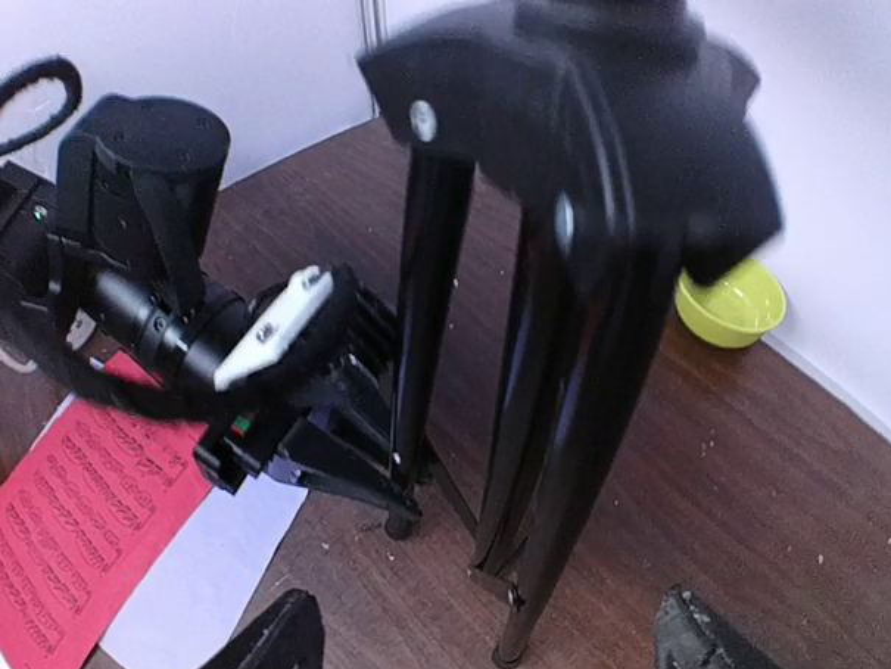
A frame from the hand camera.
Q1. Which of the image's two halves, left or right, should you print if you want the small lime-green bowl located at 715,323 out of the print?
A1. left

Q2. Assuming grippers parked at each side edge of the image and the closer one picks things up, will the right gripper pick up the small lime-green bowl located at 715,323?
A2. yes

